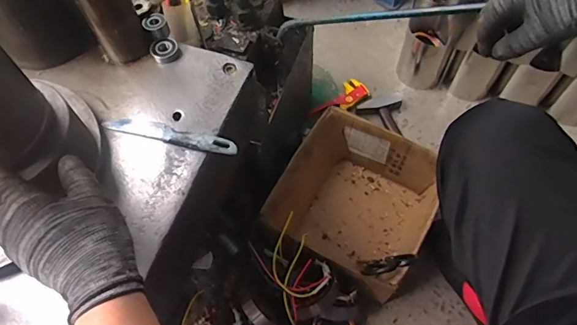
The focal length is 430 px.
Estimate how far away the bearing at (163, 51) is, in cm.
62.7
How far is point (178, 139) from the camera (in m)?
0.554
